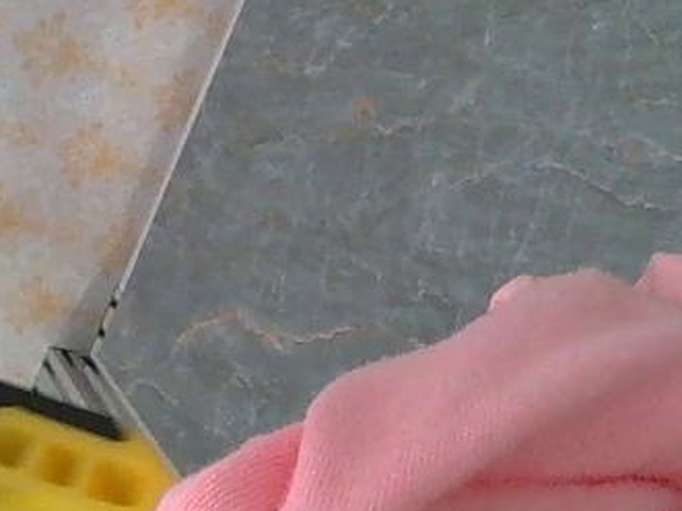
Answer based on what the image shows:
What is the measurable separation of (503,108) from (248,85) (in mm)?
223

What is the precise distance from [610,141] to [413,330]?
0.131m

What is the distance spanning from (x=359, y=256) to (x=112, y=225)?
32.6 centimetres

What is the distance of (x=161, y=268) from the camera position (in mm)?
607

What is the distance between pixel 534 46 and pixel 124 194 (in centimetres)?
41.1

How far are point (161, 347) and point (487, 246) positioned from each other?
285 millimetres

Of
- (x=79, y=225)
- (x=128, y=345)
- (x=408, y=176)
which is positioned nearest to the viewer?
(x=408, y=176)

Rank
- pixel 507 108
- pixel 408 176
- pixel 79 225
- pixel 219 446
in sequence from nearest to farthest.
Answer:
pixel 507 108, pixel 408 176, pixel 219 446, pixel 79 225

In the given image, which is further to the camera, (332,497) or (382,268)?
(382,268)

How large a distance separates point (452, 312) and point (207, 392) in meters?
0.204

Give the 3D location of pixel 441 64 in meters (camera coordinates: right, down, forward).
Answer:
(0.053, -0.102, 0.445)

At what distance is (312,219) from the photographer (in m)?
0.496

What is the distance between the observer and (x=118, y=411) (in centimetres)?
61.8

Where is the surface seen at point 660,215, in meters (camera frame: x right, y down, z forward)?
(0.129, -0.016, 0.343)

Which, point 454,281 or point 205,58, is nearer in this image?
point 454,281

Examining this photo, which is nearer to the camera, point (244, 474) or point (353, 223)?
point (244, 474)

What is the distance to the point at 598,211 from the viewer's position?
0.362 meters

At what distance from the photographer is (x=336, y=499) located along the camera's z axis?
0.245ft

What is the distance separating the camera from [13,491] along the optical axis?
0.141m

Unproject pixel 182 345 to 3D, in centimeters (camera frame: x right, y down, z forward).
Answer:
(-11.4, 6.4, 56.6)

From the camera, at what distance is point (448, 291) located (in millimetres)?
410

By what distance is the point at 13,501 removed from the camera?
143 millimetres

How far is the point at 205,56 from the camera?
690 mm
